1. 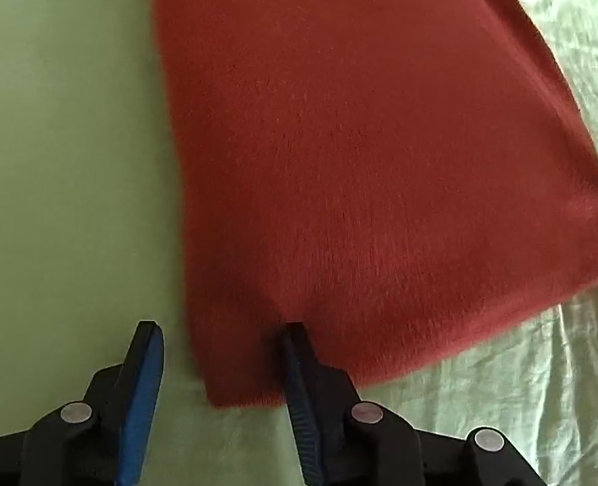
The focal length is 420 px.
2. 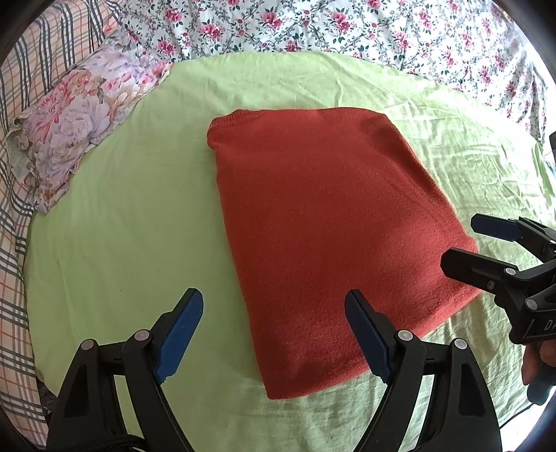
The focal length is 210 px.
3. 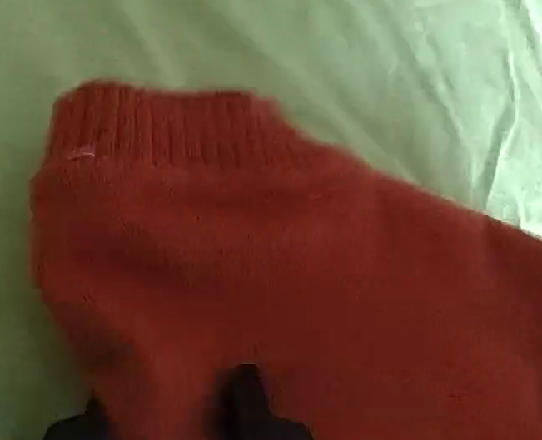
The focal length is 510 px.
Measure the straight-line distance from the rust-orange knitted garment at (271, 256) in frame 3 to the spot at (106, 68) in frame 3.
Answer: around 3.2 inches
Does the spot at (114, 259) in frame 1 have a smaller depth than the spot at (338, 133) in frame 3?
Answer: yes
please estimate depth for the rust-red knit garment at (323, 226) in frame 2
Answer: around 6.7 inches
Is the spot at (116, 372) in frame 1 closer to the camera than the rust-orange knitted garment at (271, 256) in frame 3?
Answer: yes
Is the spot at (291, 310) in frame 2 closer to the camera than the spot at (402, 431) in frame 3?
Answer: no
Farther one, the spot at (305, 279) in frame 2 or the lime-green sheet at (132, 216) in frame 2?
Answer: the lime-green sheet at (132, 216) in frame 2
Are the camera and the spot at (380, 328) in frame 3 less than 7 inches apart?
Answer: yes
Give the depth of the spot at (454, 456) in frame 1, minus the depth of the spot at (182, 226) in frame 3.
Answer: -1.2 inches
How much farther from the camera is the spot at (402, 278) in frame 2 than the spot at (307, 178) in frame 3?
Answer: 1.0 inches
